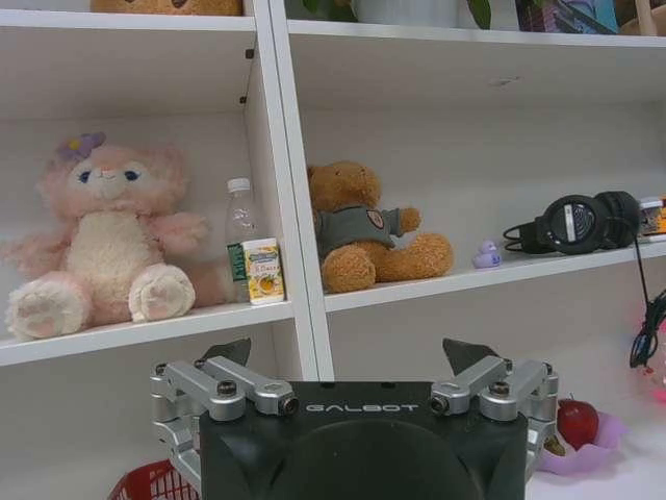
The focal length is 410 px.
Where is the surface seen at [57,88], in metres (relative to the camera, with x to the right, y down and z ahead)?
(-0.364, -0.222, 0.541)

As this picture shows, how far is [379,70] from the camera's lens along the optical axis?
0.618 metres

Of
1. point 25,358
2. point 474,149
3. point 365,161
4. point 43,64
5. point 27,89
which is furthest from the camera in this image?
point 474,149

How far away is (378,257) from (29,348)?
0.438 m

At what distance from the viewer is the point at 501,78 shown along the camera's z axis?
708 mm

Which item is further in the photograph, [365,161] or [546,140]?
[546,140]

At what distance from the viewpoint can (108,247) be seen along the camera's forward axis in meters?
0.513

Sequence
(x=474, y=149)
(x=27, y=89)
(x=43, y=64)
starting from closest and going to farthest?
(x=43, y=64)
(x=27, y=89)
(x=474, y=149)

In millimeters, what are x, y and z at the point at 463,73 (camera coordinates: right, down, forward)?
(224, -298, 669)

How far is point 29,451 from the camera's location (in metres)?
0.588

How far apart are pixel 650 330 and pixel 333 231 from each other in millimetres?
504

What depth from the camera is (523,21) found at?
0.731m

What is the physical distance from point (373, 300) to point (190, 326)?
21.4 cm

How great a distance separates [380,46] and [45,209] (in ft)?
1.802

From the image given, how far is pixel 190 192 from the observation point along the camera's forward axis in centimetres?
67.5

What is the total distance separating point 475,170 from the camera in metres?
0.826

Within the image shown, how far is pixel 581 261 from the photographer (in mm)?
607

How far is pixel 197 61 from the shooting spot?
53.0 cm

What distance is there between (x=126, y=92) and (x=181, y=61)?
11.6cm

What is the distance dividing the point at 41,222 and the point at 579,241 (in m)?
0.839

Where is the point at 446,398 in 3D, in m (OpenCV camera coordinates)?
(0.034, 0.041, 0.116)

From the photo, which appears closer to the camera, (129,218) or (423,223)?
(129,218)
